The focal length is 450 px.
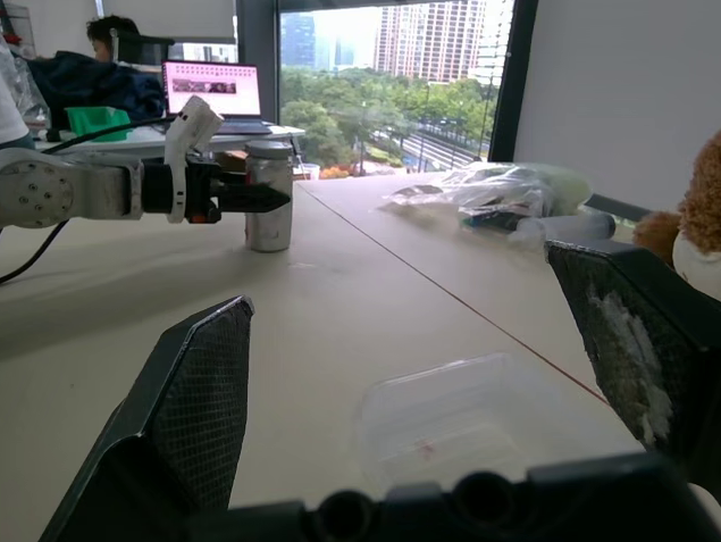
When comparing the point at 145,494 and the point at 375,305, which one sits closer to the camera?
the point at 145,494

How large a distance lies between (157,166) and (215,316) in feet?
1.211

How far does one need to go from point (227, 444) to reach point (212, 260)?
431 mm

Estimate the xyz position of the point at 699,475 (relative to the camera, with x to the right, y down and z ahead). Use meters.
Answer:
(0.047, 0.029, 0.063)

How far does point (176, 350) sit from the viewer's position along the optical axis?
73 mm

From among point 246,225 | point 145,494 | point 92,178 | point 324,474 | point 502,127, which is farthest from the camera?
point 502,127

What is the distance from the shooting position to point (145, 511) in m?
0.061

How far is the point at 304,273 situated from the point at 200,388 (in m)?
0.403

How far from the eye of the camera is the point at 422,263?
521 mm

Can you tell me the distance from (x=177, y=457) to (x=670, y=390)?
7.1cm

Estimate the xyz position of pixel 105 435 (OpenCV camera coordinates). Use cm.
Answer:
(-3.5, 2.3, 6.1)

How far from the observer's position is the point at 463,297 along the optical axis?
17.83 inches

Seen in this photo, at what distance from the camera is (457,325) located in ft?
1.329

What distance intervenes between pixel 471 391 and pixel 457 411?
20 mm

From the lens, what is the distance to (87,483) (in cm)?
5.6

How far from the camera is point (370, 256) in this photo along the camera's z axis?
0.532 metres

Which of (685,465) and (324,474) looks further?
(324,474)

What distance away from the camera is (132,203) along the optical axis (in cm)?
39.1

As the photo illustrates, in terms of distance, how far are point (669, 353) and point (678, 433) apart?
11mm

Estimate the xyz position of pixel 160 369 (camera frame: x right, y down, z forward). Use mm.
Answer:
(-31, 15, 69)

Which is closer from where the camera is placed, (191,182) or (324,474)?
(324,474)

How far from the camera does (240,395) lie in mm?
88

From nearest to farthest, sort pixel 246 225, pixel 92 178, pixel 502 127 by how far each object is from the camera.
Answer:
pixel 92 178 → pixel 246 225 → pixel 502 127
